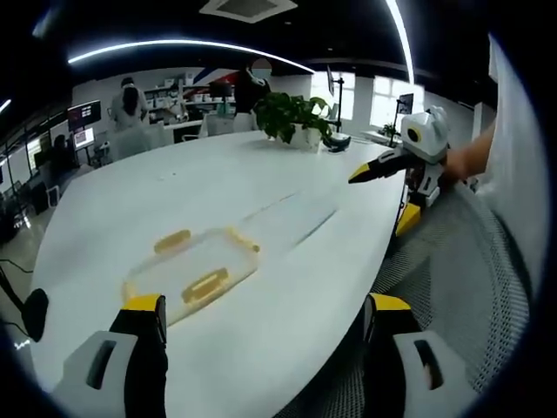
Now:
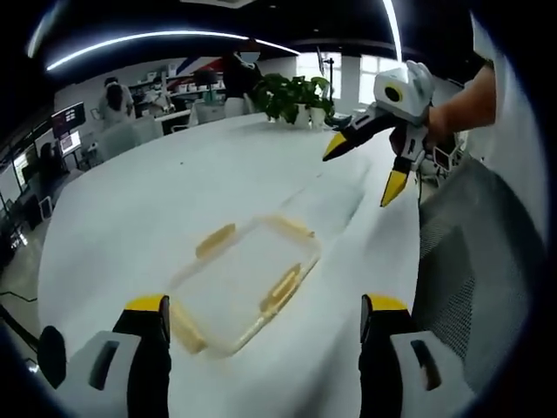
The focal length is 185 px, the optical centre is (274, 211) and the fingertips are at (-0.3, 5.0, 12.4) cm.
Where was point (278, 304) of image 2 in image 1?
[201, 299]
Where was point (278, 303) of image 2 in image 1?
[202, 298]
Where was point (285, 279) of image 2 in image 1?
[206, 279]
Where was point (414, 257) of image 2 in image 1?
[365, 282]
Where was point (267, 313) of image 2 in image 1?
[190, 304]
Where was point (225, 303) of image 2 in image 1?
[166, 292]
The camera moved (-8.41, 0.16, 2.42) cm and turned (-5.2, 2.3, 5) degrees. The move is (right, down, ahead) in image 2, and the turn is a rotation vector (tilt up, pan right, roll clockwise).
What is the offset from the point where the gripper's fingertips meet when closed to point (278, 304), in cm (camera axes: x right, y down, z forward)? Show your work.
Match in image 1: (201, 299)
Lens distortion: too large to triangulate
Depth ≈ 15.6 cm
Right of the camera ≈ 0.4 cm
Down from the camera ≈ 8.6 cm
Offset = (right, down, depth) - fingertips = (0.4, 8.6, 15.6) - (-0.3, 5.0, 12.4) = (0.7, 3.6, 3.2) cm
Between the fingers? no
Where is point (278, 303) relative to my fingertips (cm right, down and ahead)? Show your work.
Match in image 1: (202, 298)
Lens distortion: too large to triangulate
Depth ≈ 15.7 cm
Right of the camera ≈ 0.4 cm
Down from the camera ≈ 8.6 cm
Offset = (right, down, depth) - fingertips = (0.4, 8.6, 15.7) - (-0.3, 5.0, 12.4) = (0.7, 3.6, 3.3) cm
Between the fingers? no
